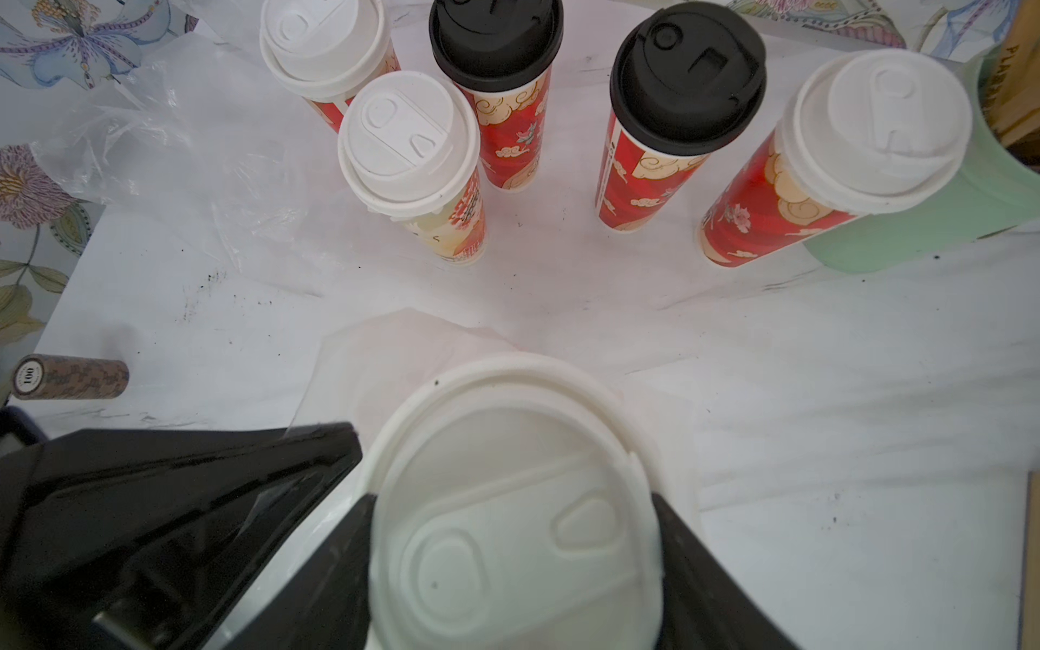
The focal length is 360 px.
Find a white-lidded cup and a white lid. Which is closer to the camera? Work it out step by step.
White-lidded cup: at (326, 48), depth ≈ 23.2 cm
White lid: at (518, 535), depth ≈ 8.5 cm
Comparison: 8.5 < 23.2
Closer to the camera: white lid
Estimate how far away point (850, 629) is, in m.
0.306
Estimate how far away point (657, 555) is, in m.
0.083
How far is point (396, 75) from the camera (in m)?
0.222
